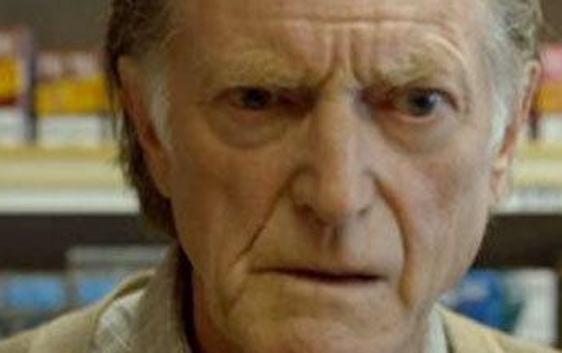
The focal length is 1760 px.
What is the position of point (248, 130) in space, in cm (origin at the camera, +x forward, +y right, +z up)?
(114, -2, 3)

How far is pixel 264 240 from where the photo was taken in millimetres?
1142

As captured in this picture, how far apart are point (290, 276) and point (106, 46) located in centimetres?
28

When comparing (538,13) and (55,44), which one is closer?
(538,13)

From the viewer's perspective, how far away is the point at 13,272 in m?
3.22

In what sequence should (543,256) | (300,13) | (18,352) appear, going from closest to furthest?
(300,13) → (18,352) → (543,256)

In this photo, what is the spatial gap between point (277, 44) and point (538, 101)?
200 centimetres

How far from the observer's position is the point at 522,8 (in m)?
1.26

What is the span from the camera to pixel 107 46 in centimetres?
133

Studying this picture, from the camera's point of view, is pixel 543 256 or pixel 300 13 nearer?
pixel 300 13

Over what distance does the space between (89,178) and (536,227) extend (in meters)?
0.99

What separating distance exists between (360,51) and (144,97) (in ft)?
0.65

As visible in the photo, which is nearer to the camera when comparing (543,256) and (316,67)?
(316,67)

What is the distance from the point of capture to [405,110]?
3.78 ft

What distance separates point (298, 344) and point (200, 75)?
0.61ft

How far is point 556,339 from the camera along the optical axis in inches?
124

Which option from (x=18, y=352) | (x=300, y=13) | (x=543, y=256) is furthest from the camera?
(x=543, y=256)

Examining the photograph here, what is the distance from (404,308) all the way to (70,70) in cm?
198

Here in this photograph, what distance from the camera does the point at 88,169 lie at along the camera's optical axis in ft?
9.94

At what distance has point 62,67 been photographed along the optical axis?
3074mm

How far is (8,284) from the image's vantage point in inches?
122

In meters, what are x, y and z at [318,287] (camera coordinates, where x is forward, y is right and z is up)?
(1.14, 0.02, -0.07)

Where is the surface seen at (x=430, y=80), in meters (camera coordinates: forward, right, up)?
(1.15, 0.10, 0.06)
